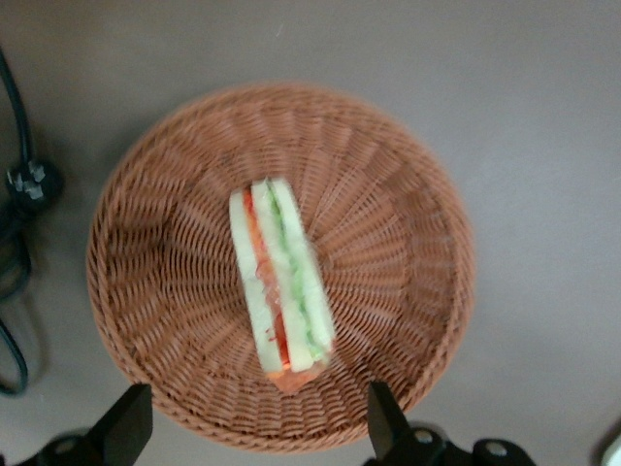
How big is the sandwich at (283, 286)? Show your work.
Actual size ≈ 14.8 cm
Edge pixels: (260, 182), (305, 383)
Size in pixels = √((305 − 260)² + (383 − 182)²) = 206 px
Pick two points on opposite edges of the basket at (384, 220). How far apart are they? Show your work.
Actual size ≈ 28.9 cm
Edge pixels: (87, 268), (473, 268)
Size in pixels = 473 − 87 = 386 px
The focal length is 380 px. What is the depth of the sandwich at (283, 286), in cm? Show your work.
Depth = focal length × actual size ÷ size in pixels = 380 × 14.8 ÷ 206 = 27.3 cm
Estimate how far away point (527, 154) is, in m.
0.320
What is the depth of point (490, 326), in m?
0.349
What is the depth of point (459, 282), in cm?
29.0
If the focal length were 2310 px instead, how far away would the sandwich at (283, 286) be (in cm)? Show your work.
Depth = focal length × actual size ÷ size in pixels = 2310 × 14.8 ÷ 206 = 166.0 cm
